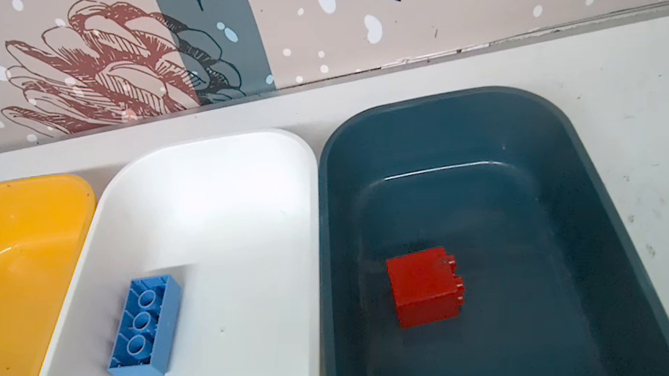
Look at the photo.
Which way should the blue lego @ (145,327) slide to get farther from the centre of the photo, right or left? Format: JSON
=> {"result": "left"}
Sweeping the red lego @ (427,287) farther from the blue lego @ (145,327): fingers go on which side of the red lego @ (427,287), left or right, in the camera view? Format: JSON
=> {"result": "left"}
